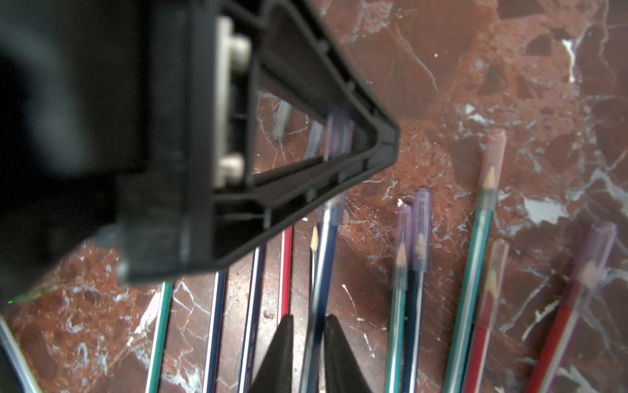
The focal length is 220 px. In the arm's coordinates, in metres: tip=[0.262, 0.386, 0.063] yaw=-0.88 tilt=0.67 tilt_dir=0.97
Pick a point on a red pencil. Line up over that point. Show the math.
Red pencil: pixel (286, 279)
Where the gripper would land: (310, 322)
Offset right in the image ~ -0.026 m
Offset up in the image ~ 0.010 m
Image right, in the arm's axes = (cos(yaw), sin(yaw)) = (cos(-0.88), sin(-0.88)) = (0.637, -0.771)
Image up, in the arm's axes = (-sin(yaw), cos(yaw)) = (0.771, 0.637)
Move = offset right * image right + offset up * image up = -0.026 * (0.637, -0.771) + 0.010 * (0.771, 0.637) = (-0.009, 0.026) m
New position = tip + move = (0.262, 0.386) + (-0.009, 0.026) = (0.253, 0.412) m
Distance to move = sqrt((-0.009)**2 + 0.026**2) = 0.028 m
Lined up before the move (within 0.02 m)? 0.028 >= 0.02, so no
